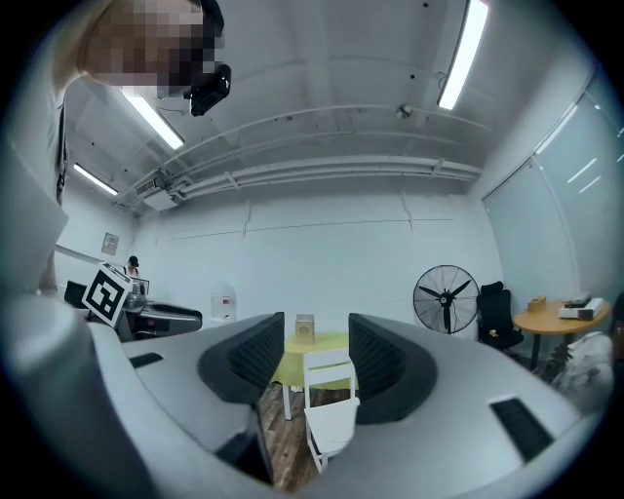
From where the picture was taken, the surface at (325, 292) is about 71 in away.
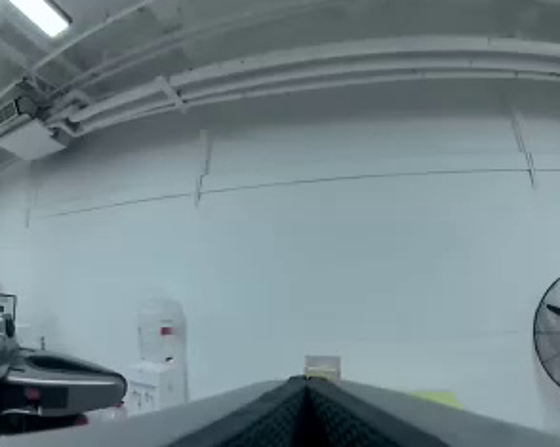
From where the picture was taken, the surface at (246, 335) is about 75 in away.
